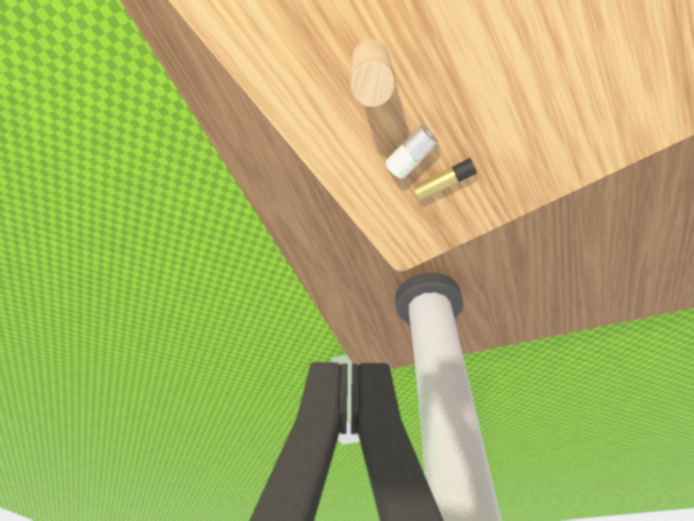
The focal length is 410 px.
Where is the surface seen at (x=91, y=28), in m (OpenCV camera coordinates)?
(-0.714, -0.647, 1.138)

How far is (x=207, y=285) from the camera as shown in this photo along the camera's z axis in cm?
179.6

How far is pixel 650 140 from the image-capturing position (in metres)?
0.411

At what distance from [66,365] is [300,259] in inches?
91.26

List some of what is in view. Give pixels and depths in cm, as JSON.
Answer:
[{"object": "battery", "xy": [412, 151], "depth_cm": 39.8}, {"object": "cylinder", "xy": [372, 73], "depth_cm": 31.0}]

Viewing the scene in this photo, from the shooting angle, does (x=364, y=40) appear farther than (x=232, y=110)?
No

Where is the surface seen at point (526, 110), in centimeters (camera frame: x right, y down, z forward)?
(17.3, -14.5, 39.4)

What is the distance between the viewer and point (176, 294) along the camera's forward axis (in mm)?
1840

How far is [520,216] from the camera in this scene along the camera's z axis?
477 mm

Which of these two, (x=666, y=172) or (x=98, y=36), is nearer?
(x=666, y=172)

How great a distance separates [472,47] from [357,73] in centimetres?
12.2

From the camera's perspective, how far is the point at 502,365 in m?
2.144

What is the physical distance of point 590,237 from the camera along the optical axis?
495 mm

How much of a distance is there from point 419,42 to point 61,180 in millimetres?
1554

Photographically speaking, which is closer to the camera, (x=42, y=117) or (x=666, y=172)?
(x=666, y=172)

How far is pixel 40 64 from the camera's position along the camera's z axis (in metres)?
1.203

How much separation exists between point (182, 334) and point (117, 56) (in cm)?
128.4

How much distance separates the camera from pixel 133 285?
180.5 centimetres
